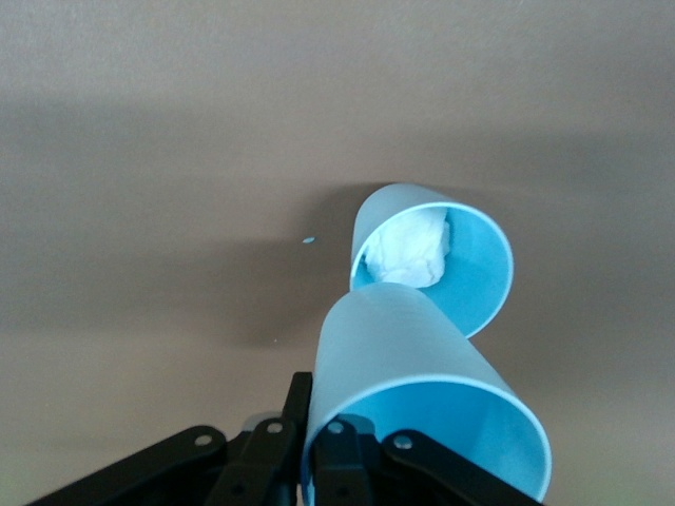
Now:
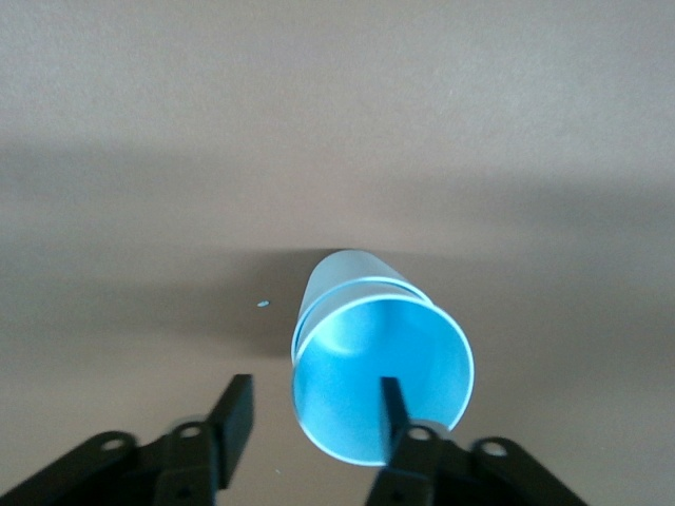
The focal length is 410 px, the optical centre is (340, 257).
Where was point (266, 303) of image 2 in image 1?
[312, 239]
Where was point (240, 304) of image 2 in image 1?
[285, 241]
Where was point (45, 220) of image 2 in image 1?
[86, 153]
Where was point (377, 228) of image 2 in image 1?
[428, 160]
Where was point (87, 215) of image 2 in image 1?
[128, 147]
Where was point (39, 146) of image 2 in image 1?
[76, 71]
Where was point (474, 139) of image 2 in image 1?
[538, 60]
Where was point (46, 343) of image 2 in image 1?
[93, 280]
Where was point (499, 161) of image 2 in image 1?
[564, 86]
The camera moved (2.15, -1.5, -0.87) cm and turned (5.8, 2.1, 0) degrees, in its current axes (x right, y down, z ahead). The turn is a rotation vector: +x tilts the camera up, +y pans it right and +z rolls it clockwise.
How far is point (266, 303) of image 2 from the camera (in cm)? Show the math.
Match in image 1: (312, 239)
Lens distortion: small
With the camera's turn undone = (312, 239) rotated by (-5.8, -2.1, 0) degrees = (297, 281)
Shift in x = 297 - 266 = 31 px
Pixels from centre = 297 - 340 = -43 px
Depth = (focal length * move right - pixels from centre * move ahead) / shift = (410 * 2.15 - (-43) * (-0.87)) / 31 = (881.5 - 37.41) / 31 = 844.09 / 31 = 27.2 cm
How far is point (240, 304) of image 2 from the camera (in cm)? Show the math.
Match in image 1: (285, 241)
Lens distortion: small
With the camera's turn undone = (285, 241) rotated by (-5.8, -2.1, 0) degrees = (270, 283)
Shift in x = 270 - 240 = 30 px
Pixels from centre = 270 - 340 = -70 px
Depth = (focal length * move right - pixels from centre * move ahead) / shift = (410 * 2.15 - (-70) * (-0.87)) / 30 = (881.5 - 60.9) / 30 = 820.6 / 30 = 27.4 cm
